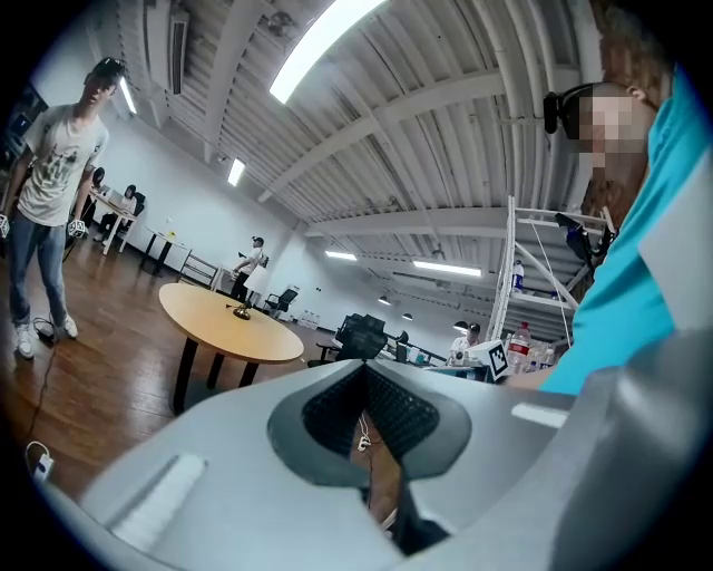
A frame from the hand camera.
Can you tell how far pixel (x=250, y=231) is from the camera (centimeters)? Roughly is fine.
Around 350 cm.
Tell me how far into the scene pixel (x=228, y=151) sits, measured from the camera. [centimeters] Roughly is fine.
Around 208 cm.
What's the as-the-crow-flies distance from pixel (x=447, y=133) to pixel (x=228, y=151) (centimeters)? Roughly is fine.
Around 342 cm.
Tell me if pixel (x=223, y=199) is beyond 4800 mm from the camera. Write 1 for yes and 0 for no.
0
